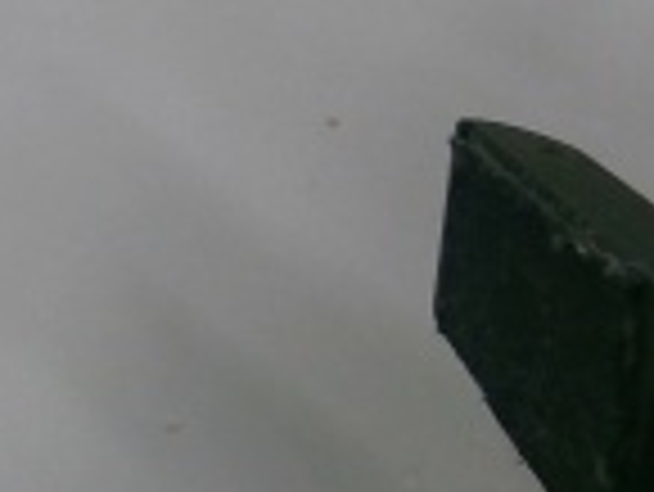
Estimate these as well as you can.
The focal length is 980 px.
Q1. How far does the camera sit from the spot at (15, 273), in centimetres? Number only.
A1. 16.0

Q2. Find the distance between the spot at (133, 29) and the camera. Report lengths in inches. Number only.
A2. 7.1

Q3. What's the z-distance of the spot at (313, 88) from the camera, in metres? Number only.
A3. 0.179

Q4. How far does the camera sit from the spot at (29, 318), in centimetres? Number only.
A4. 15.7

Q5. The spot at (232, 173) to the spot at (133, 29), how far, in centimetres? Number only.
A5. 3.6

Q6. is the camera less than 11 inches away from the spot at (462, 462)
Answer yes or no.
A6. yes

